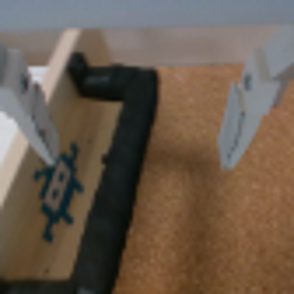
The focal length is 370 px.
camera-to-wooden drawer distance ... 37 centimetres
